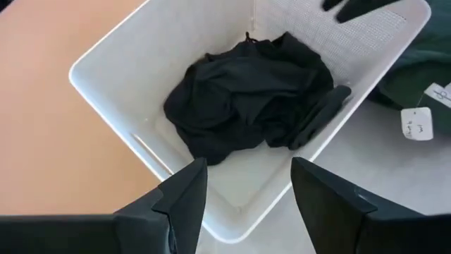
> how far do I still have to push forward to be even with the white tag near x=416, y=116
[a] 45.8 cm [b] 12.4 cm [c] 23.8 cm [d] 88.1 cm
[c]
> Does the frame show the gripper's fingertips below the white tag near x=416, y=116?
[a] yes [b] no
[a]
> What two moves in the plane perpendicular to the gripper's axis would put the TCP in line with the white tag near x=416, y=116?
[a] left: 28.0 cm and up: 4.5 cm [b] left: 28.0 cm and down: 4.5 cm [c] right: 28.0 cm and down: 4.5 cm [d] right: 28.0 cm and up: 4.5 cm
[c]
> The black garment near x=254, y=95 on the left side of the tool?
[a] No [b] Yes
[a]
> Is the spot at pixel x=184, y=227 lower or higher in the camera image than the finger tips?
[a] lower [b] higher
[a]
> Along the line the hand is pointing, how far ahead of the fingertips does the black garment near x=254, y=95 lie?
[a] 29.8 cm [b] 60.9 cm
[a]
